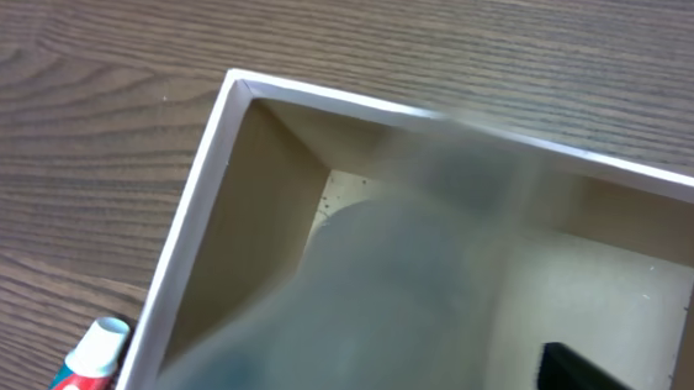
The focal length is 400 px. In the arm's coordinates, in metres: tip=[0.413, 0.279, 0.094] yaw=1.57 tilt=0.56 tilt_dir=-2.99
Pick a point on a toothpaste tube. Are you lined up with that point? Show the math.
Toothpaste tube: pixel (88, 369)
Where the gripper would land: (407, 316)
Offset right in the picture ≈ -0.153 m
Offset up in the picture ≈ -0.026 m
Picture right, in the arm's axes = (cos(yaw), sin(yaw)) = (cos(1.57), sin(1.57)) = (0.001, 1.000)
Picture up, in the arm's axes = (-sin(yaw), cos(yaw)) = (-1.000, 0.001)
Move = offset right × picture right + offset up × picture up = -0.153 × (0.001, 1.000) + (-0.026) × (-1.000, 0.001) = (0.026, -0.153) m
Goal = tip + move = (0.413, 0.279) + (0.026, -0.153) = (0.439, 0.126) m
Distance to move = √(0.026² + (-0.153)²) = 0.155 m
Lined up (within 0.02 m)? 0.155 ≥ 0.02, so no
